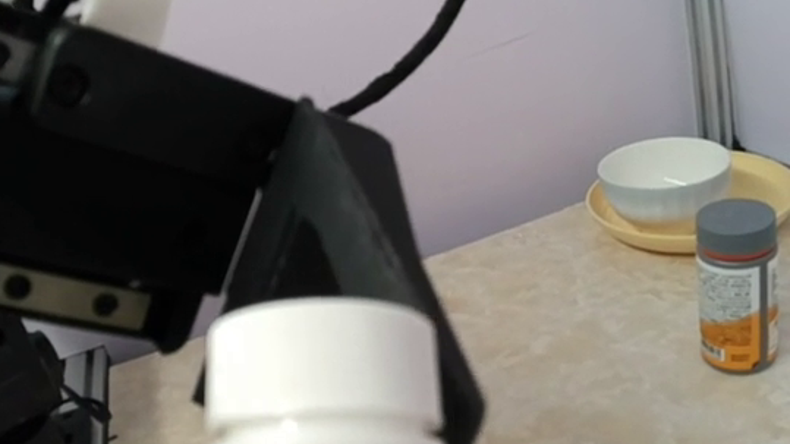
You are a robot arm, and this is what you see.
(1) Which way should the gripper drift, right or left, to steer clear of the bowl located at (651, 172)?
Solution: left
(2) Should a centred tool travel towards or away from the left side of the frame to grab the bowl located at (651, 172)?
Solution: away from
